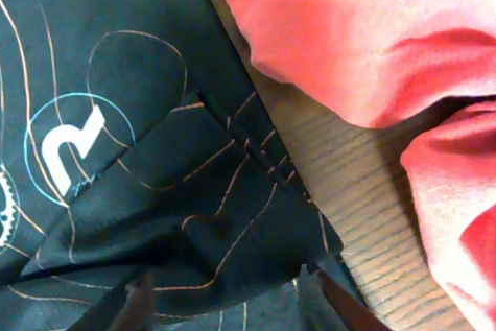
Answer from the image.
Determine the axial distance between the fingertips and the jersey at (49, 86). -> 5.9 cm
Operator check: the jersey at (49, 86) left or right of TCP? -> left
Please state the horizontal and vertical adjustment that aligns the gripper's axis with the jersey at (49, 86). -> 6.7 cm left, 4.6 cm up
